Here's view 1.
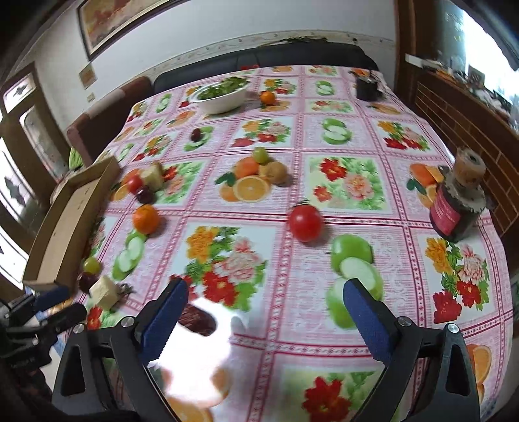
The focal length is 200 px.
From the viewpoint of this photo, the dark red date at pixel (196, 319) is 13 cm away.
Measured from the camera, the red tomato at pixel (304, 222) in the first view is 17 cm away.
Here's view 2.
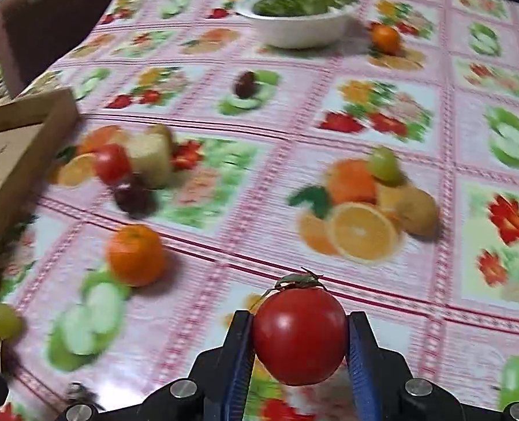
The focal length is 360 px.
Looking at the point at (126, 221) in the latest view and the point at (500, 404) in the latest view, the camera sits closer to the point at (500, 404) in the latest view.
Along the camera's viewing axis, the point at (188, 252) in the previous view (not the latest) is 19 cm out.
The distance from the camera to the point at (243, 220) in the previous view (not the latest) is 21 cm.
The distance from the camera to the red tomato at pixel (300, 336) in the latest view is 10 cm.
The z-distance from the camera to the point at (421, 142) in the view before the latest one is 24 cm.
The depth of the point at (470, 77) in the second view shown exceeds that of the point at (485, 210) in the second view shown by 12 cm.
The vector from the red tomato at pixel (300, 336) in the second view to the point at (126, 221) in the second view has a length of 18 cm.
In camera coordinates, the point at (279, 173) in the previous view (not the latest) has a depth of 22 cm.
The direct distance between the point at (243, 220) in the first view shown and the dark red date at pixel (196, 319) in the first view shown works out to 11 cm.
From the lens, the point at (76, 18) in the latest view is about 130 cm away.
